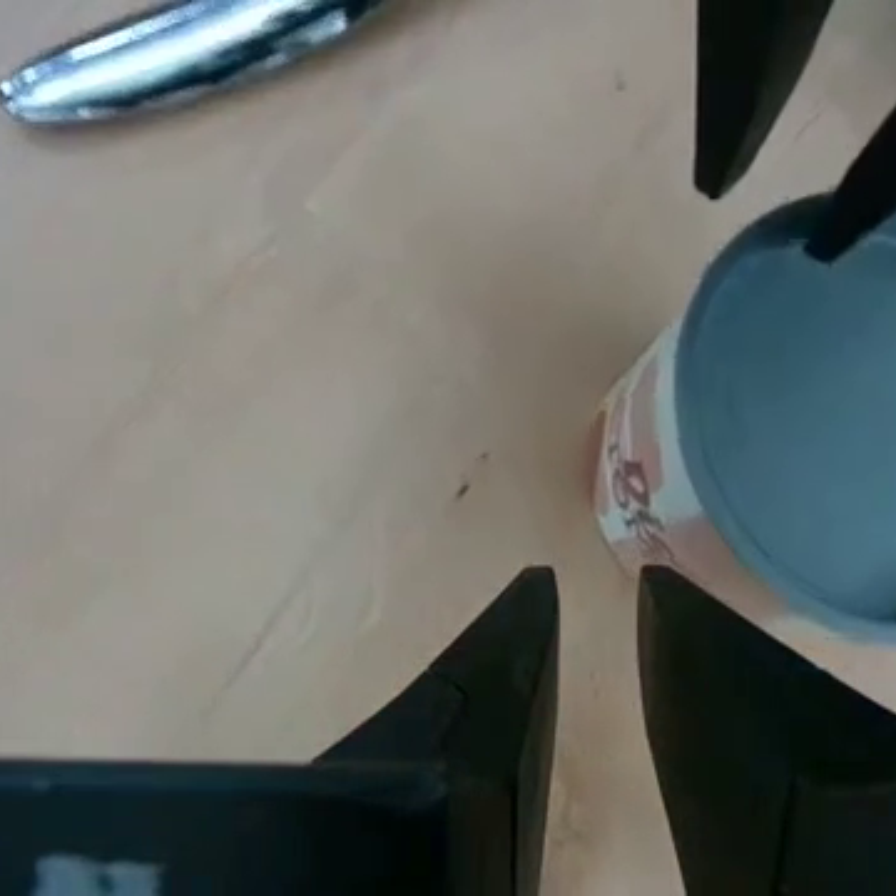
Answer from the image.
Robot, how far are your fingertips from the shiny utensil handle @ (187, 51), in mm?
~131 mm
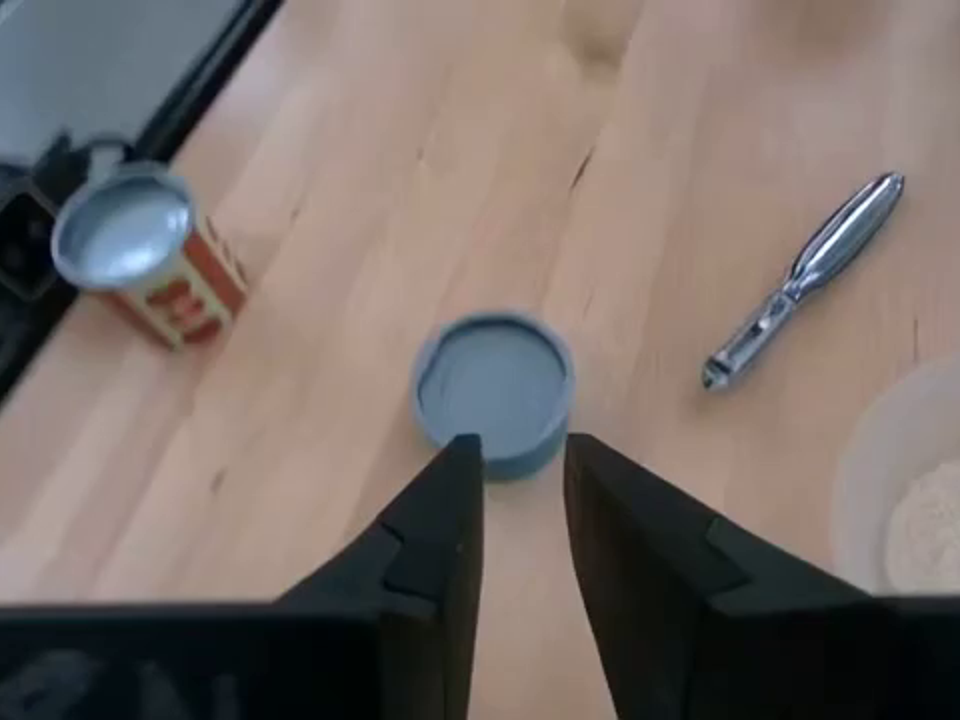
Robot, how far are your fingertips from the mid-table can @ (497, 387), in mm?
~152 mm
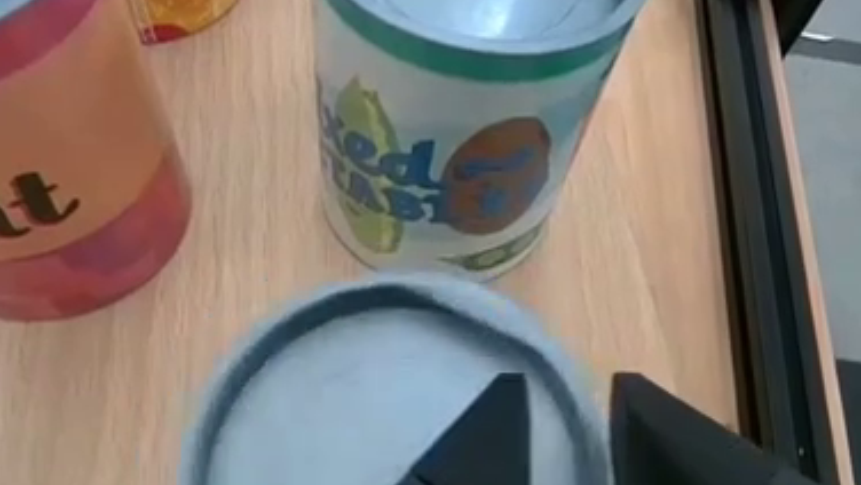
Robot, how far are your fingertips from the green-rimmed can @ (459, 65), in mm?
~58 mm
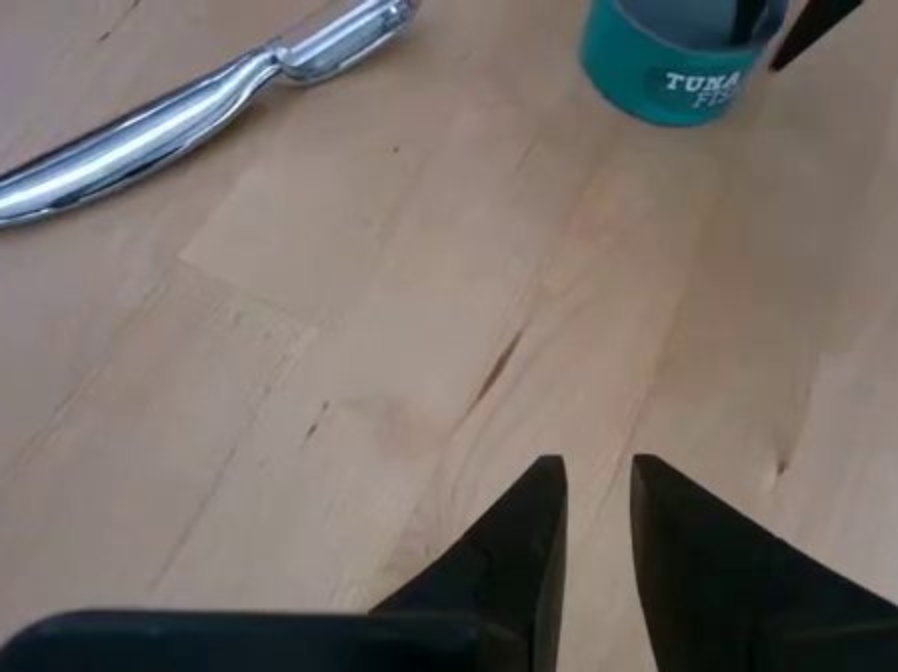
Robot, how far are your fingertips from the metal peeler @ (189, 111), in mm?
~172 mm
